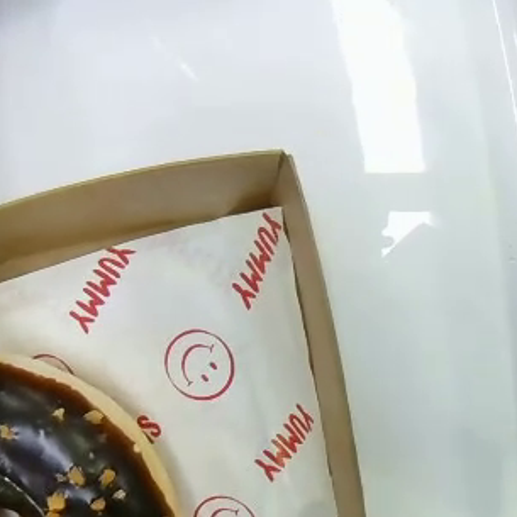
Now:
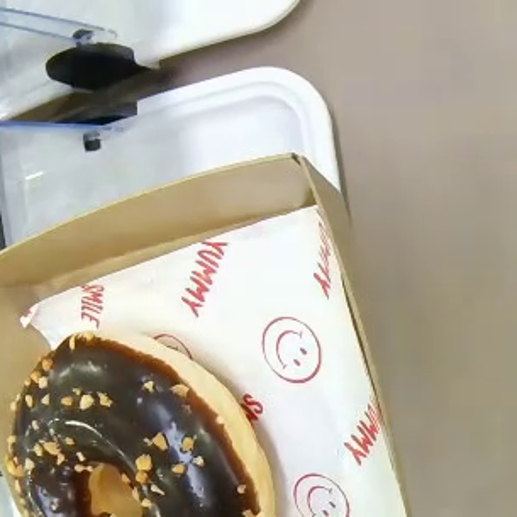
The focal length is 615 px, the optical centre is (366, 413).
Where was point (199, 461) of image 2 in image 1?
moved
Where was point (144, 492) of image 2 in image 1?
moved
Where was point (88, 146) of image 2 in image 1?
out of view
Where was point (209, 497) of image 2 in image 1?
moved
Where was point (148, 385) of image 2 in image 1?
moved
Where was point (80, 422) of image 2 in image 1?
moved
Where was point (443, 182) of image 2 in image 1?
out of view
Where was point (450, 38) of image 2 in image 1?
out of view
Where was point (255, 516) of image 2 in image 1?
moved
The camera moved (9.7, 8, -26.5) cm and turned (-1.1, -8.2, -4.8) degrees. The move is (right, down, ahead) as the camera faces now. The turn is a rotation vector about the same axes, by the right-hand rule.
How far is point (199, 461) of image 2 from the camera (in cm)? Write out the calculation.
In image 1: it moved, so can't triangulate
Depth ≈ 14.2 cm
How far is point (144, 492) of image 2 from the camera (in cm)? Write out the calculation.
In image 1: it moved, so can't triangulate
Depth ≈ 14.5 cm
